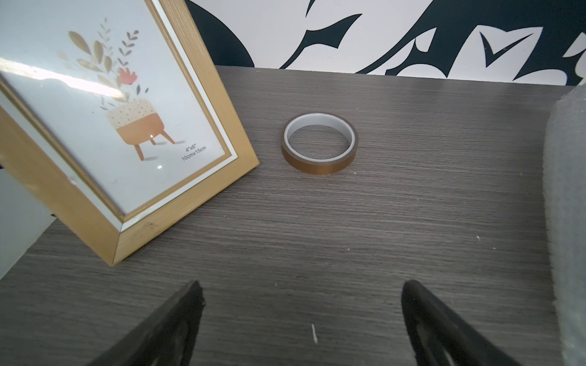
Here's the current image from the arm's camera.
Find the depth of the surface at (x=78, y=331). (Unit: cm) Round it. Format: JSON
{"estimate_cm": 15}
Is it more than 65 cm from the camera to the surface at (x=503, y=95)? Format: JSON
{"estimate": false}
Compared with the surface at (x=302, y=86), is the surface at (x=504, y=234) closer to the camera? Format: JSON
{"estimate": true}
